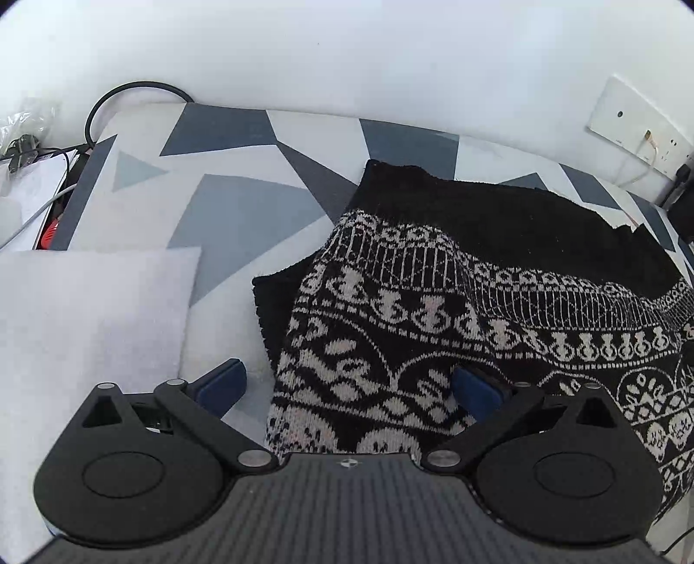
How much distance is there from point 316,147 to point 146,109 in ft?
0.62

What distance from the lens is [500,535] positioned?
1.45 inches

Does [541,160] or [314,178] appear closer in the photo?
[314,178]

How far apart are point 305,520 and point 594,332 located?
212 mm

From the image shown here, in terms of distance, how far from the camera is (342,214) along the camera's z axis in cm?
21.8

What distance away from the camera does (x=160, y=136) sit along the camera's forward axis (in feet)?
0.79

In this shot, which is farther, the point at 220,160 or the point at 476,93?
the point at 476,93

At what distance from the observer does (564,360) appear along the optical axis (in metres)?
0.16

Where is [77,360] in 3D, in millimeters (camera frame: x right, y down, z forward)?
(-154, 43, 133)

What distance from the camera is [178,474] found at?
50mm

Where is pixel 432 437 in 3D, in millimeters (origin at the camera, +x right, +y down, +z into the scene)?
(39, 70, 135)

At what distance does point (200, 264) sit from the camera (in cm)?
18.1

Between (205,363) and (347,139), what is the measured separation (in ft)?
0.73

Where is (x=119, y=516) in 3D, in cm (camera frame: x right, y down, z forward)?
(-4.0, 4.0, 3.4)

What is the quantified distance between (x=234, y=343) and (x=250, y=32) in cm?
26.8

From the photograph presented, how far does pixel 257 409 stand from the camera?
0.14 meters

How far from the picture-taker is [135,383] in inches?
5.35

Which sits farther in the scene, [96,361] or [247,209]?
[247,209]

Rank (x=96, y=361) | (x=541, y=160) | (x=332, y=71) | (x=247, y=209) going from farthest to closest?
(x=541, y=160) → (x=332, y=71) → (x=247, y=209) → (x=96, y=361)

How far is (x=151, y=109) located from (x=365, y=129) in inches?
8.70

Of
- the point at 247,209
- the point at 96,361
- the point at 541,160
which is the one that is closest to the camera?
the point at 96,361

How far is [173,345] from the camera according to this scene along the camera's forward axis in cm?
15.2

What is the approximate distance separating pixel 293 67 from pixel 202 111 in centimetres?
9.9
